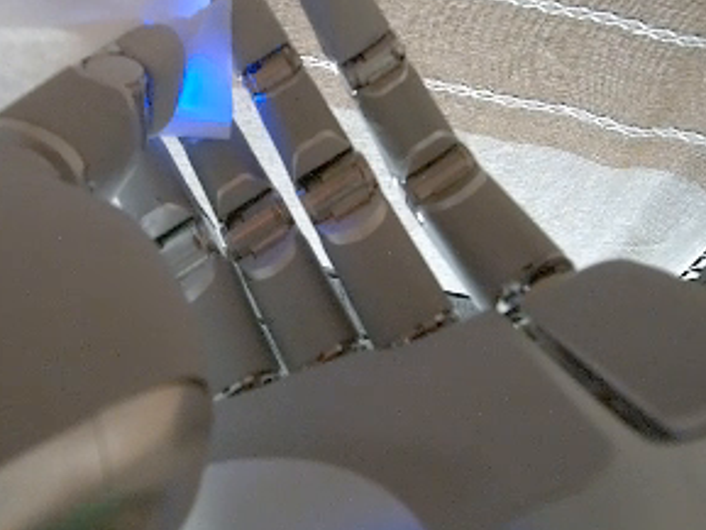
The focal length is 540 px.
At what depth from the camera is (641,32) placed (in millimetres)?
624

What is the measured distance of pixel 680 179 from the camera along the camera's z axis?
0.785 m

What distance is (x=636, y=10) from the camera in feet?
1.984

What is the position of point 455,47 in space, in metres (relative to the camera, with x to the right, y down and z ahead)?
(0.111, -0.227, 0.623)

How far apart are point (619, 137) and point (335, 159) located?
704 mm

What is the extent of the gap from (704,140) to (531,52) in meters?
0.261

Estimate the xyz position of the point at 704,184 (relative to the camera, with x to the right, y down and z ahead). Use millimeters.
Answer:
(448, -101, 792)

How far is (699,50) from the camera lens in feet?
2.113

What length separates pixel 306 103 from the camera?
124 millimetres

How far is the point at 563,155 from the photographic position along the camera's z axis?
2.446ft

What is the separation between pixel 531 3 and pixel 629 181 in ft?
0.987

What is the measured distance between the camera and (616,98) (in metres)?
0.686

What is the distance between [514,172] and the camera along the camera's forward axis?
2.512ft

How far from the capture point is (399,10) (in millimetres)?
585

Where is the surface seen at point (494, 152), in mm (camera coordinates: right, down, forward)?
(177, -137, 738)
